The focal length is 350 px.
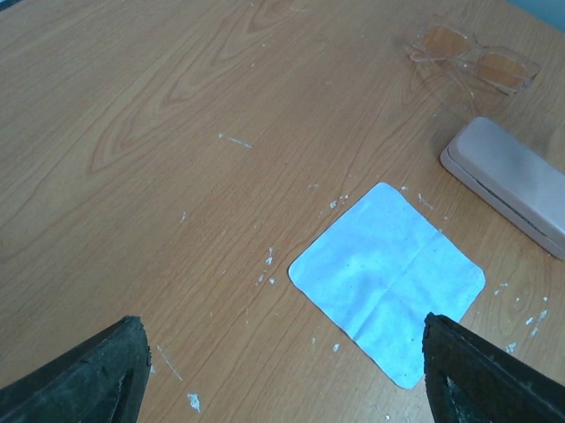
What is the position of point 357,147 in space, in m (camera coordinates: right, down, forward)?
(0.080, -0.066, 0.352)

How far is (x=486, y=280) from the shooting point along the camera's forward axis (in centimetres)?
31.3

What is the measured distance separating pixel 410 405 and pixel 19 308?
0.29 metres

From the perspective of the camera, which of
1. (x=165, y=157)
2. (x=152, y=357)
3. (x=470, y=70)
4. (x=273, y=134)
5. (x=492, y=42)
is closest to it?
(x=152, y=357)

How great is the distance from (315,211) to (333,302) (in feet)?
0.27

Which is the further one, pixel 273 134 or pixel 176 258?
pixel 273 134

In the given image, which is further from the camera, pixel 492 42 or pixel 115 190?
pixel 492 42

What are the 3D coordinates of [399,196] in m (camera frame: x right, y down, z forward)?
(0.116, -0.016, 0.335)

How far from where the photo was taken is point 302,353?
25.8cm

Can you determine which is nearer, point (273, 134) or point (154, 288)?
point (154, 288)

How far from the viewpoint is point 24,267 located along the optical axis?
0.814 ft

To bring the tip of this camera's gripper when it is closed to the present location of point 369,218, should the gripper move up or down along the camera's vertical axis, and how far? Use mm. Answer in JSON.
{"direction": "up", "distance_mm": 29}

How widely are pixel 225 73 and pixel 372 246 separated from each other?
0.756ft

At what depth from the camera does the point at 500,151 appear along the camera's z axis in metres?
0.34

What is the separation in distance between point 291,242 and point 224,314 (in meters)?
0.08

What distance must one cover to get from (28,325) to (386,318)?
10.33 inches

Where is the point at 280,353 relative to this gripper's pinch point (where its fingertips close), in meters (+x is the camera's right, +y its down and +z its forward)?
(-0.001, 0.070, 0.160)

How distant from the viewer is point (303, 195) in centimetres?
31.6

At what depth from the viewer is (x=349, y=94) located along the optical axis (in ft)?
1.25

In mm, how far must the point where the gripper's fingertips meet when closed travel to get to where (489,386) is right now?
49

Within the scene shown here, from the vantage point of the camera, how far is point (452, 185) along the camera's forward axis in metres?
0.35

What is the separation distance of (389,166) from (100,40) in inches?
12.66

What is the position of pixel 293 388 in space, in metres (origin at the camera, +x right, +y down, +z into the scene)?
(0.010, 0.126, 0.247)

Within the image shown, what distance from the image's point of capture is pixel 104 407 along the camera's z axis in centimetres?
8.0

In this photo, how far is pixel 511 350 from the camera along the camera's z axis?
28.9cm

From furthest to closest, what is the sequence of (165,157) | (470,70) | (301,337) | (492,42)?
1. (492,42)
2. (470,70)
3. (165,157)
4. (301,337)

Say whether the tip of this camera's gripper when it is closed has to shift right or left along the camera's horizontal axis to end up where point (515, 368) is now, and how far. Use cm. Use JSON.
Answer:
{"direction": "right", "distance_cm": 4.2}
